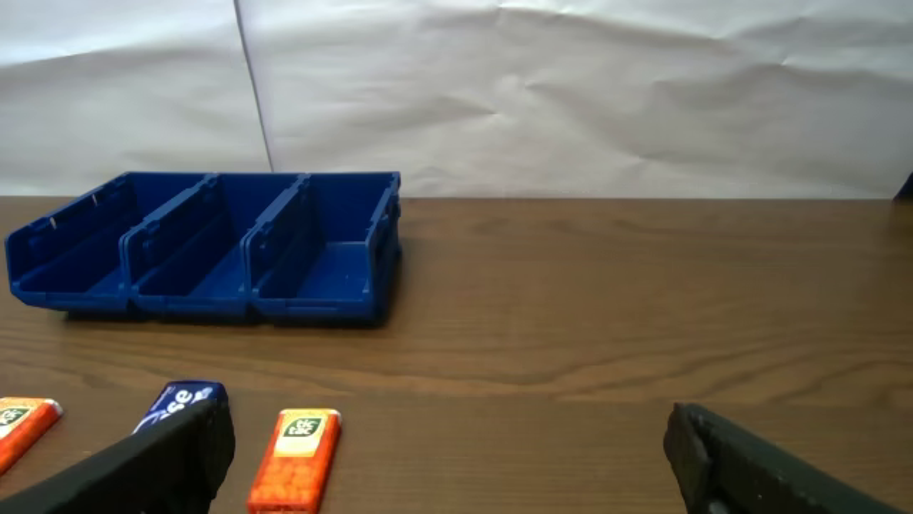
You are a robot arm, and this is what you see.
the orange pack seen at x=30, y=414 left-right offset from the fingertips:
0.272 meters to the left
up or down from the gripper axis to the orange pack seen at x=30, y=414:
down
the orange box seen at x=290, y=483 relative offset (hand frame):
0.090 meters to the left, 0.151 meters down, 0.089 meters forward
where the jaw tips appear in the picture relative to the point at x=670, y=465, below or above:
above
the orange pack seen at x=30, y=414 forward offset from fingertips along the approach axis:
0.135 meters
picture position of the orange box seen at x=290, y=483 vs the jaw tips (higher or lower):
lower
